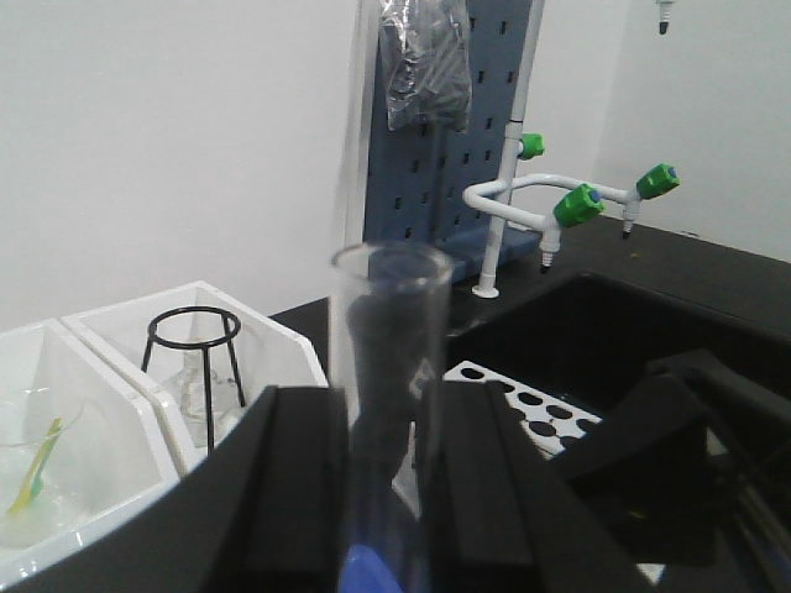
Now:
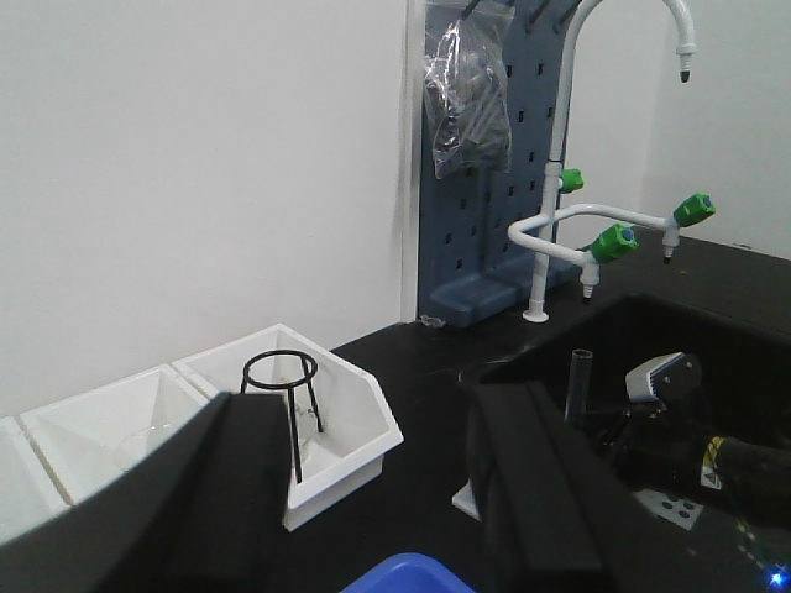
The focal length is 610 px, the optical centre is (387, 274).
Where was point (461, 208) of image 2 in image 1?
[413, 170]
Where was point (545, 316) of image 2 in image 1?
[496, 292]
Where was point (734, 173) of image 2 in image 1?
[687, 160]
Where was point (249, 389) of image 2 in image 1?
[155, 349]
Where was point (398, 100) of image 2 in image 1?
[350, 39]
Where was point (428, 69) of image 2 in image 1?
[385, 5]
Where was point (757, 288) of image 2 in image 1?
[707, 274]
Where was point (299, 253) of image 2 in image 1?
[229, 203]
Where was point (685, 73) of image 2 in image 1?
[663, 24]
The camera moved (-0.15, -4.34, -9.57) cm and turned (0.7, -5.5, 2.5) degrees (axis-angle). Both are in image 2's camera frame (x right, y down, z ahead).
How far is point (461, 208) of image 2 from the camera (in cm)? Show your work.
Same point in image 1: (413, 170)
Lens distortion: small
Without the rotation = (413, 170) rotated by (-0.7, 5.5, -2.5) degrees = (468, 174)
Parallax in y = 174 - 208 = -34 px
Pixels from centre = 174 - 274 = -100 px
Depth = (focal length * move down - pixels from centre * move ahead) / parallax = (610 * (-4.34) - (-100) * (-9.57)) / (-34) = (-2647.4 - 957) / (-34) = -3604.4 / (-34) = 106.0 cm
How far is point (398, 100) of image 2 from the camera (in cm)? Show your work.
Same point in image 1: (350, 39)
Lens distortion: small
Without the rotation = (350, 39) rotated by (-0.7, 5.5, -2.5) degrees = (399, 49)
Parallax in y = 49 - 100 = -51 px
Pixels from centre = 49 - 274 = -225 px
Depth = (focal length * move down - pixels from centre * move ahead) / parallax = (610 * (-4.34) - (-225) * (-9.57)) / (-51) = (-2647.4 - 2153.25) / (-51) = -4800.65 / (-51) = 94.1 cm
